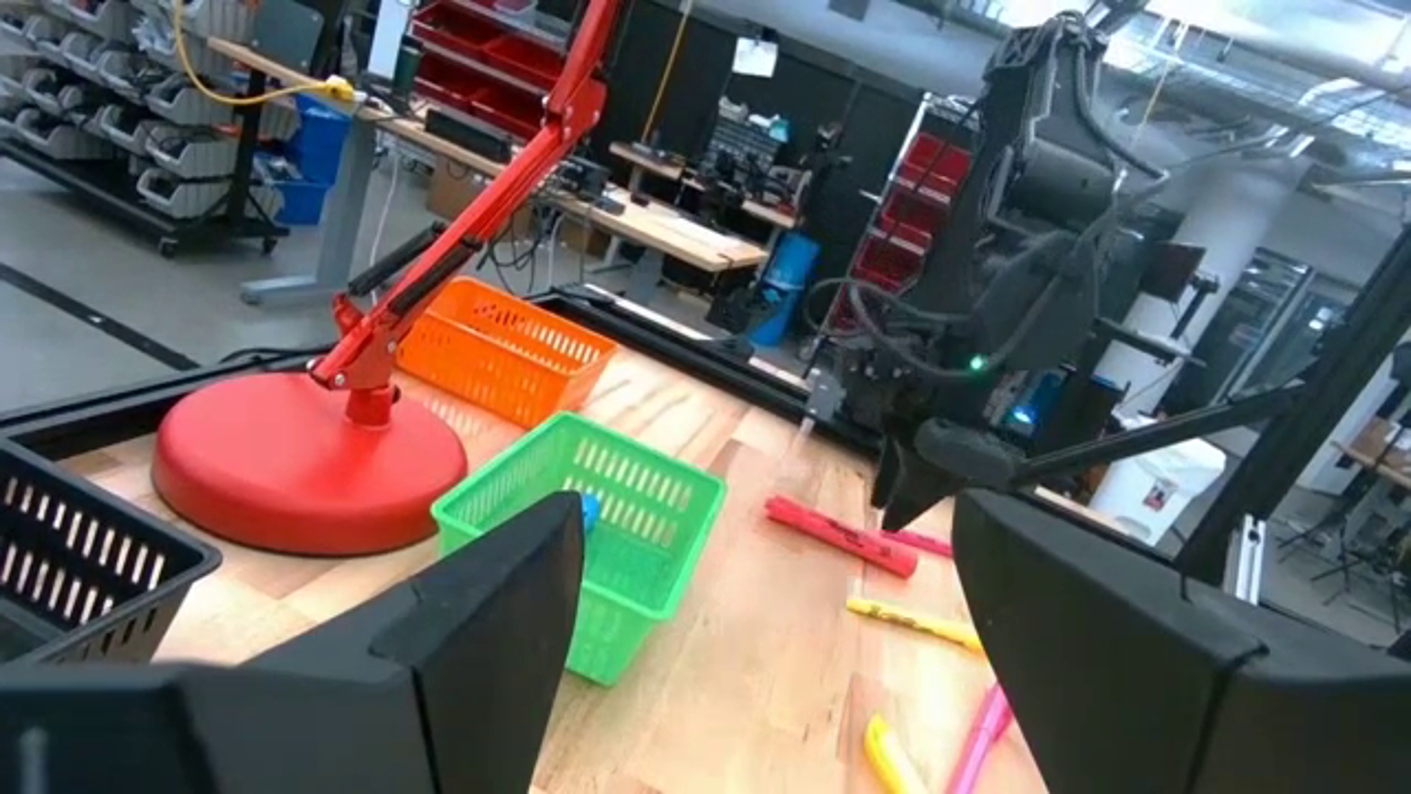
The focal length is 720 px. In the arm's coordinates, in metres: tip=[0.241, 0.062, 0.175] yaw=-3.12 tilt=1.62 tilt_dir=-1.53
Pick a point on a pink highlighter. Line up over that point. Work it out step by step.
Pink highlighter: at (993, 720)
Where the gripper would land: below the picture
Gap right in the picture: about 0.232 m
Gap up in the picture: about 0.237 m
Picture right, in the arm's axes = (cos(yaw), sin(yaw)) = (cos(-3.12), sin(-3.12)) = (-1.000, -0.022)
Picture up, in the arm's axes = (-sin(yaw), cos(yaw)) = (0.022, -1.000)
Move = gap right * picture right + gap up * picture up = 0.232 * (-1.000, -0.022) + 0.237 * (0.022, -1.000) = (-0.227, -0.242) m
Target = tip + move = (0.241, 0.062) + (-0.227, -0.242) = (0.014, -0.180) m
Length of the move = sqrt((-0.227)^2 + (-0.242)^2) = 0.332 m
Lined up before the move (within 0.02 m)? 0.332 >= 0.02, so no
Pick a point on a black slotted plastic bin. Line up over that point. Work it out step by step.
Black slotted plastic bin: at (100, 565)
Where the gripper would land: below the picture
Gap right in the picture: about -0.180 m
Gap up in the picture: about 0.122 m
Picture right, in the arm's axes = (cos(yaw), sin(yaw)) = (cos(-3.12), sin(-3.12)) = (-1.000, -0.022)
Picture up, in the arm's axes = (-sin(yaw), cos(yaw)) = (0.022, -1.000)
Move = gap right * picture right + gap up * picture up = -0.180 * (-1.000, -0.022) + 0.122 * (0.022, -1.000) = (0.183, -0.118) m
Target = tip + move = (0.241, 0.062) + (0.183, -0.118) = (0.424, -0.056) m
Length of the move = sqrt(0.183^2 + (-0.118)^2) = 0.218 m
Lined up before the move (within 0.02 m)? 0.218 >= 0.02, so no
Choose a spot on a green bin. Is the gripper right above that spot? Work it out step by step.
Green bin: at (658, 495)
Where the gripper would land: below the picture
Gap right in the picture: about 0.010 m
Gap up in the picture: about 0.303 m
Picture right, in the arm's axes = (cos(yaw), sin(yaw)) = (cos(-3.12), sin(-3.12)) = (-1.000, -0.022)
Picture up, in the arm's axes = (-sin(yaw), cos(yaw)) = (0.022, -1.000)
Move = gap right * picture right + gap up * picture up = 0.010 * (-1.000, -0.022) + 0.303 * (0.022, -1.000) = (-0.003, -0.303) m
Target = tip + move = (0.241, 0.062) + (-0.003, -0.303) = (0.238, -0.241) m
Length of the move = sqrt((-0.003)^2 + (-0.303)^2) = 0.303 m
Lined up (within 0.02 m)? 0.303 >= 0.02, so no
